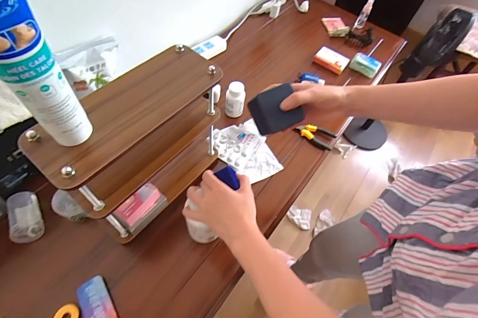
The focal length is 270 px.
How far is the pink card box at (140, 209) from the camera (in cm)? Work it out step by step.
Edge pixels: (121, 225), (159, 190)
Physical size ≈ 10.3 cm
Size in pixels = √((159 − 121)² + (225 − 190)²) = 52 px
Depth = focal length × physical size / size in pixels = 270 × 10.3 / 52 = 53.5 cm
